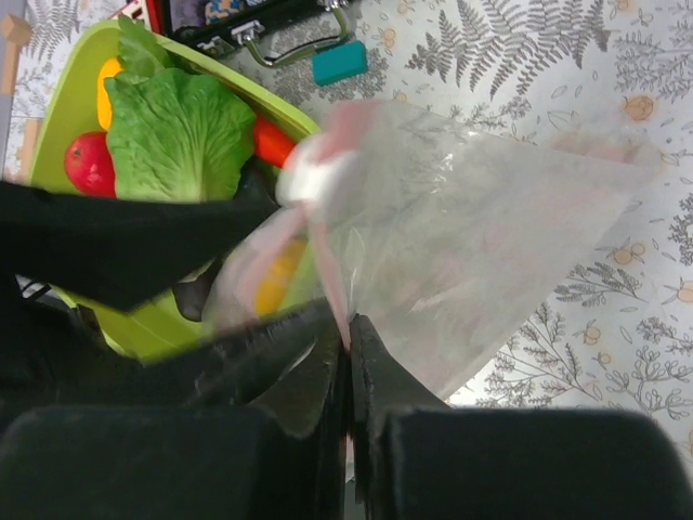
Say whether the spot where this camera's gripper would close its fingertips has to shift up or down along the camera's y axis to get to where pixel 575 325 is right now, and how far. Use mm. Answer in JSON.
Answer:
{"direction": "down", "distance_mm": 30}

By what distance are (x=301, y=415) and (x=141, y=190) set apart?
1.135ft

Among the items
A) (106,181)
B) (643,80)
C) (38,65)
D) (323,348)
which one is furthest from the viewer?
(38,65)

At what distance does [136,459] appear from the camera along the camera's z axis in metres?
0.032

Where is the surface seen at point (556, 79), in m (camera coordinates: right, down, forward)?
(0.161, -0.139, 0.358)

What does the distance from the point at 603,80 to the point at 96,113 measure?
498mm

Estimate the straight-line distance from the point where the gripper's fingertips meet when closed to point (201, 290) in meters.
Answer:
0.338

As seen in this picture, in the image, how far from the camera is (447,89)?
0.395 m

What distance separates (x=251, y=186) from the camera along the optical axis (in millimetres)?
427

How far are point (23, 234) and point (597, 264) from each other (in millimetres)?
350

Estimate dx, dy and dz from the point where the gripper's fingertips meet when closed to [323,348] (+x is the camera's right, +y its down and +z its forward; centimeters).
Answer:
(-0.7, 0.1, -3.8)

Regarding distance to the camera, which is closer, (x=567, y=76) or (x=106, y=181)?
(x=567, y=76)

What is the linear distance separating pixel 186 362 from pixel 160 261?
0.055 meters

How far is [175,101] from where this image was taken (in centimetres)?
36.8

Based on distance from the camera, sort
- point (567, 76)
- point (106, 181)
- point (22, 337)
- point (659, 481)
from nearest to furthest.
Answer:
point (659, 481) < point (22, 337) < point (567, 76) < point (106, 181)

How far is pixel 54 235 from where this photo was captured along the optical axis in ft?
0.452

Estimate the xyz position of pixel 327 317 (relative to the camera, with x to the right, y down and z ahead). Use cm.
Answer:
(-0.6, 1.8, 14.6)

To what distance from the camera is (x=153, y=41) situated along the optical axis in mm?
431

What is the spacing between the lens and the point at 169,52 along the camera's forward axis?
428 millimetres

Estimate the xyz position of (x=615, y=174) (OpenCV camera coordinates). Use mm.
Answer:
(196, -62, 337)

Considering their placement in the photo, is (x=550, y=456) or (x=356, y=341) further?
(x=356, y=341)

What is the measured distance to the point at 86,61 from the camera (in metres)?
0.486

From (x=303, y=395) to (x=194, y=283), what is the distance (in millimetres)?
395

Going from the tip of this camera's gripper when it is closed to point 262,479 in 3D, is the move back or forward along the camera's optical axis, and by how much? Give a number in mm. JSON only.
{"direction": "back", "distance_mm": 116}

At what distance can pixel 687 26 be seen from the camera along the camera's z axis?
0.321m

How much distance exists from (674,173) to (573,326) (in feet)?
0.422

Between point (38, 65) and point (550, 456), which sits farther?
point (38, 65)
